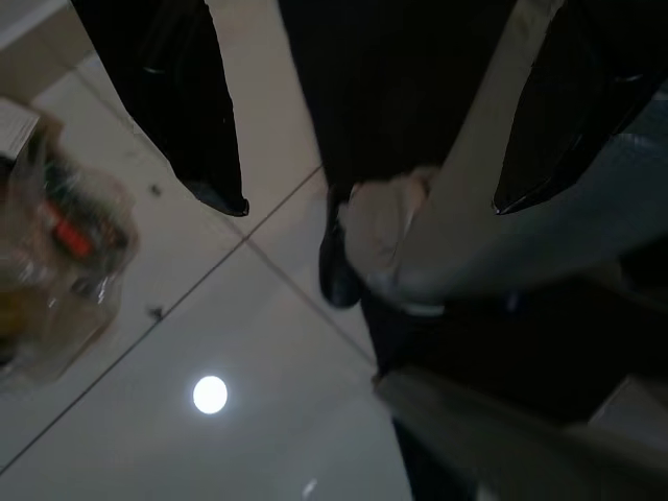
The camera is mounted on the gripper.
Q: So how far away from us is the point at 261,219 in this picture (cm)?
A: It's roughly 65.4 centimetres from the lens.
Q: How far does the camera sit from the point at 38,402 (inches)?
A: It's about 23.0 inches away.
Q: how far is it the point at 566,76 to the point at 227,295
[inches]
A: I get 23.8 inches.
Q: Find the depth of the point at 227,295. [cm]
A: 64.0 centimetres or so.
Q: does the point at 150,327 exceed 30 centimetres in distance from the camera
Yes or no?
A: yes
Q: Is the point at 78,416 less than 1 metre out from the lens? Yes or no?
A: yes
